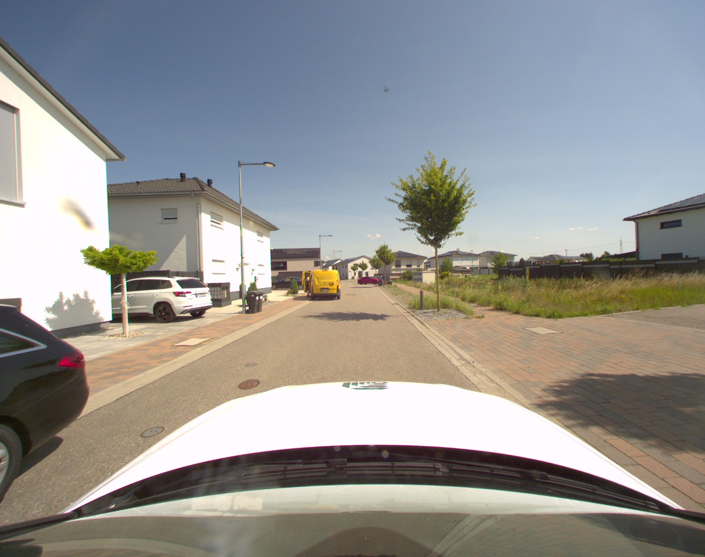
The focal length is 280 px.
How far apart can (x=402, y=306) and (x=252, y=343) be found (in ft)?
28.7

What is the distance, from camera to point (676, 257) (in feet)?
80.4

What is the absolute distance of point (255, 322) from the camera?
9.74 m

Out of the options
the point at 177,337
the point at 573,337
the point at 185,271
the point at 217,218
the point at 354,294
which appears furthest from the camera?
the point at 354,294

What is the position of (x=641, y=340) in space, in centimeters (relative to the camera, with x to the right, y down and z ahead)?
(574, 122, 535)

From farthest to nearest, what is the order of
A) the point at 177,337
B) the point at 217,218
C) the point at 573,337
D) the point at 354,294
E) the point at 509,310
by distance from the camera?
the point at 354,294
the point at 217,218
the point at 509,310
the point at 177,337
the point at 573,337

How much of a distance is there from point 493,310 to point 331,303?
9.02 metres

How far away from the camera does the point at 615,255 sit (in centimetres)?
2946

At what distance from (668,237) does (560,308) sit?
28609 millimetres

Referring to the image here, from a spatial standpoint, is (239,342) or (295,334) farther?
(295,334)

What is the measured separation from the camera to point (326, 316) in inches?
426

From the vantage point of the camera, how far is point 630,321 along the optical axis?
23.2 feet

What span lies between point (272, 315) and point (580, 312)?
10625 millimetres

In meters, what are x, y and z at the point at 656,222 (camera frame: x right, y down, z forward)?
(29.28, -5.27, 25.75)

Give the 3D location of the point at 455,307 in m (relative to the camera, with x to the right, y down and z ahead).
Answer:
(4.28, 1.21, 11.41)

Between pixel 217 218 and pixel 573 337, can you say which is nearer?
pixel 573 337

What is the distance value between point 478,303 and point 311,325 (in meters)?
8.13

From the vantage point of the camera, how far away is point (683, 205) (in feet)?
78.9

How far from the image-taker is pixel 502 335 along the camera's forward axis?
6548 millimetres

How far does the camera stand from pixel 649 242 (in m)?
26.3

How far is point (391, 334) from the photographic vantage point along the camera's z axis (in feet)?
24.0

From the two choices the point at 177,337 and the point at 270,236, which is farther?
the point at 270,236

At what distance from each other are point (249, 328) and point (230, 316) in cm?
303
